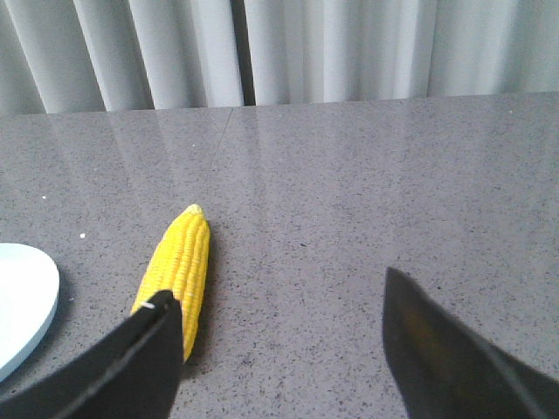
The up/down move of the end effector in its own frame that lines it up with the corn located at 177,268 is 3.8 inches down.
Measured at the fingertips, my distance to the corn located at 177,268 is 9.2 inches.
